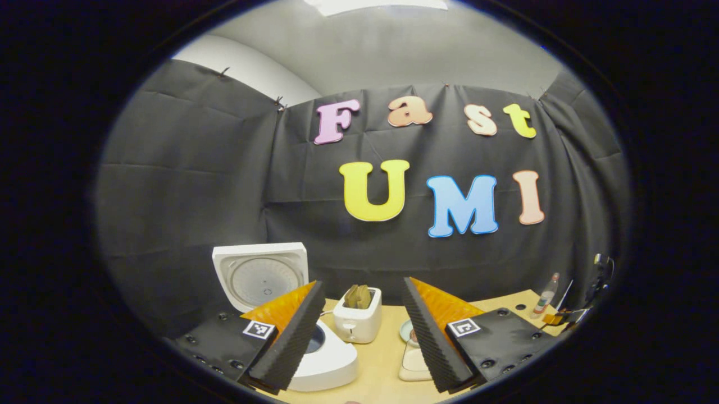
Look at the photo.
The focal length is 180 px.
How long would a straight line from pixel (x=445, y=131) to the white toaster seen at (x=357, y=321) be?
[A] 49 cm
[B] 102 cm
[B]
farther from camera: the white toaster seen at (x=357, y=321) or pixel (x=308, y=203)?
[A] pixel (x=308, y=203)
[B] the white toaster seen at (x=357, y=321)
[A]
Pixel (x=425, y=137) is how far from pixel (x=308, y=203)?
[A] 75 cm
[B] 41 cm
[A]
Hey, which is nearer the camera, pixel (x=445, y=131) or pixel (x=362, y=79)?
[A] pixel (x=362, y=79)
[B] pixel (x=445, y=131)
[B]
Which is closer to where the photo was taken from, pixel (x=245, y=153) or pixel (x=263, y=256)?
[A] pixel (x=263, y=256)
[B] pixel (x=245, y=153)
[A]
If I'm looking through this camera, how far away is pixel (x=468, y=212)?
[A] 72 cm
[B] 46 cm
[A]
